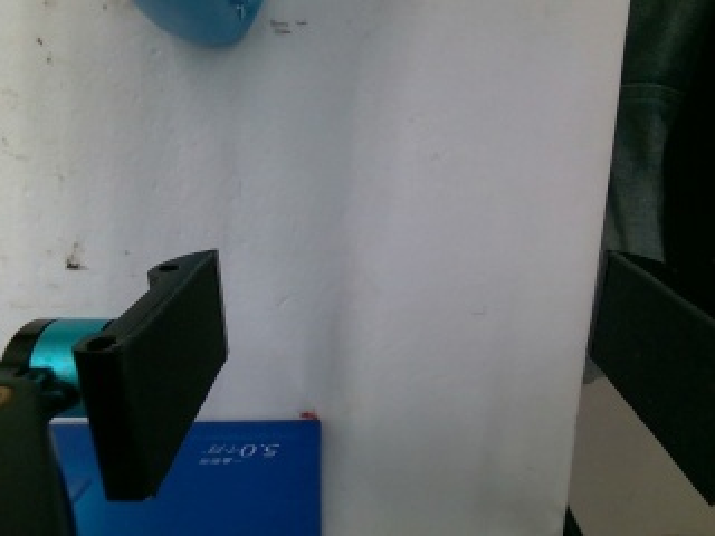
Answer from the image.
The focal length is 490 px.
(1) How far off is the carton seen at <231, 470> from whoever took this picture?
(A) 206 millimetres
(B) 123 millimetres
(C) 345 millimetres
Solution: (A) 206 millimetres
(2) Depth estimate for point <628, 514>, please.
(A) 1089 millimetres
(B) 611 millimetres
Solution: (A) 1089 millimetres
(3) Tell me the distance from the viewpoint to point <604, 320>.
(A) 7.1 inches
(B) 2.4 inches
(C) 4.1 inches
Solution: (C) 4.1 inches
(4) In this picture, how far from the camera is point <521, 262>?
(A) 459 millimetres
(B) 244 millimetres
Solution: (B) 244 millimetres
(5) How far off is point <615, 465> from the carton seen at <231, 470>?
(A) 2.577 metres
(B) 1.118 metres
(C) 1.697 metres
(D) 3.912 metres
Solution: (B) 1.118 metres
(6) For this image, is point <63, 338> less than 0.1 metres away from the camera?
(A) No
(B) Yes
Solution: (B) Yes
